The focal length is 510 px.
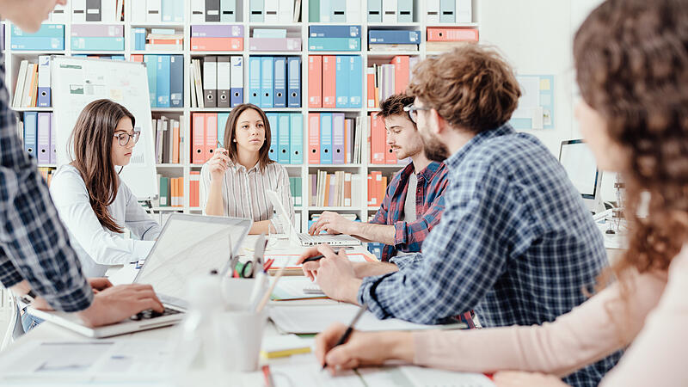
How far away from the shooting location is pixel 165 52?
11.6ft

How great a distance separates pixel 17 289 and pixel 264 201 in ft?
5.90

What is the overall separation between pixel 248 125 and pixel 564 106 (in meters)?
2.33

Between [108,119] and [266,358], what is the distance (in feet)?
5.07

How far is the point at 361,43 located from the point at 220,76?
1016 mm

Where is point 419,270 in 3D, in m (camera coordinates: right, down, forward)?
(0.14, 0.15, 0.97)

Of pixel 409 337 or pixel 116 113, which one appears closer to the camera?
pixel 409 337

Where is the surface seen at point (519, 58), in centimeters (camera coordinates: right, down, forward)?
(126, -97, 368)

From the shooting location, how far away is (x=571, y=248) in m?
0.96

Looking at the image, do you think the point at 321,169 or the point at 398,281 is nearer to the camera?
the point at 398,281

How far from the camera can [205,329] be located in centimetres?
56

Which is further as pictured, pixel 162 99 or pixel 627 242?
pixel 162 99

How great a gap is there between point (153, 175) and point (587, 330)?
317 cm

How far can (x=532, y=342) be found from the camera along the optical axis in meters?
0.79

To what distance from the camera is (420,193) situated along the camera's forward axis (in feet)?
7.36

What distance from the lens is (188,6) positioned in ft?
11.5

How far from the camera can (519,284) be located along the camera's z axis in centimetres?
100

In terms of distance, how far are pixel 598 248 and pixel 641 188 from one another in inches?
18.5

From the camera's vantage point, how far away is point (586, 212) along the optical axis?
103cm

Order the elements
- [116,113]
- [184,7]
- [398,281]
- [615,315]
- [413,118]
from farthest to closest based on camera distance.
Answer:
[184,7] > [116,113] > [413,118] > [398,281] > [615,315]

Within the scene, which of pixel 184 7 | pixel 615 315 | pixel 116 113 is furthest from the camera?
pixel 184 7

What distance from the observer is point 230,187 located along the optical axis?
9.13 feet

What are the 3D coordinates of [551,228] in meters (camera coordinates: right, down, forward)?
(0.38, 0.06, 0.93)
